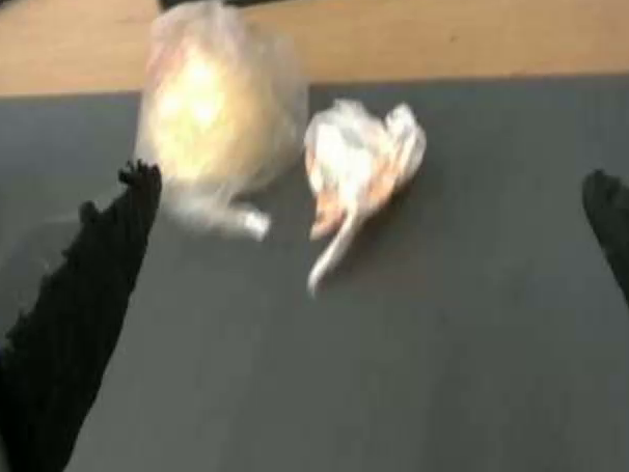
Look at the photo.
Let me know the depth of the point at x=235, y=270. In centimetres, please. 28.2 cm
Does the tissue wad at pixel x=360, y=163 lie farther from the camera than the point at x=91, y=252? yes
Is the point at x=215, y=381 farther from the camera than the point at x=58, y=38? no
Tell me the distance from the viewpoint to the point at x=303, y=162. In centimetres, please. 32.6 cm
Determine the distance from the tissue wad at pixel x=360, y=163 to the point at x=235, y=270. In centimetres, please. 8.4 cm
